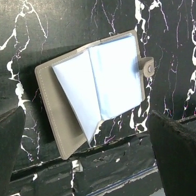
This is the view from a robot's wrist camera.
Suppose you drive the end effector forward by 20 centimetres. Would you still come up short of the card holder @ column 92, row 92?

Nope.

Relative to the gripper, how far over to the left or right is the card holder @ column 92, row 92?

0.6 centimetres right.

